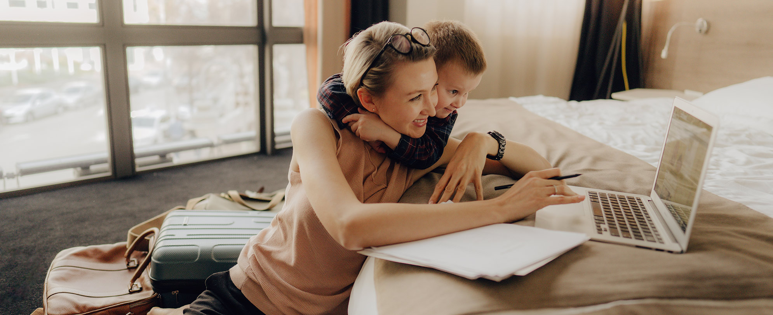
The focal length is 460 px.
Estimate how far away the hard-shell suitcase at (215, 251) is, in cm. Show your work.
Edges: (161, 306), (272, 211)
Physical size ≈ 38.8 cm
Size in the image = √((272 - 161)² + (306 - 211)²) = 146 px
Distance from the camera = focal length × physical size / size in the image = 460 × 38.8 / 146 = 122.2 cm
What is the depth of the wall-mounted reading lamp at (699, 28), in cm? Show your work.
Edges: (660, 54), (708, 24)
Physical size ≈ 35.8 cm
Size in the image = √((708 - 660)² + (54 - 24)²) = 57 px
Distance from the camera = focal length × physical size / size in the image = 460 × 35.8 / 57 = 288.9 cm
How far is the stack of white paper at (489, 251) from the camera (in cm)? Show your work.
Edges: (359, 251), (589, 238)
Physical size ≈ 34.9 cm
Size in the image = √((589 - 359)² + (251 - 238)²) = 230 px
Distance from the camera = focal length × physical size / size in the image = 460 × 34.9 / 230 = 69.8 cm
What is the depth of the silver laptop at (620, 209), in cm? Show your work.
Edges: (675, 98), (637, 247)
Physical size ≈ 28.2 cm
Size in the image = √((675 - 637)² + (247 - 98)²) = 154 px
Distance from the camera = focal length × physical size / size in the image = 460 × 28.2 / 154 = 84.2 cm
